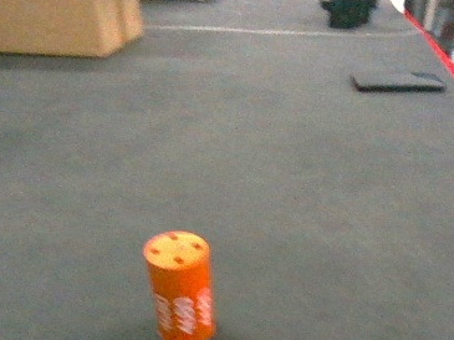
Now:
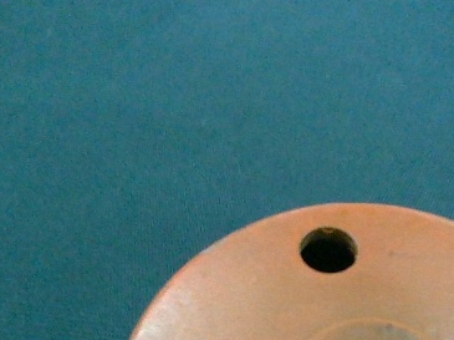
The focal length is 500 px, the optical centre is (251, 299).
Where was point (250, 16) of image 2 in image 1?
[183, 152]
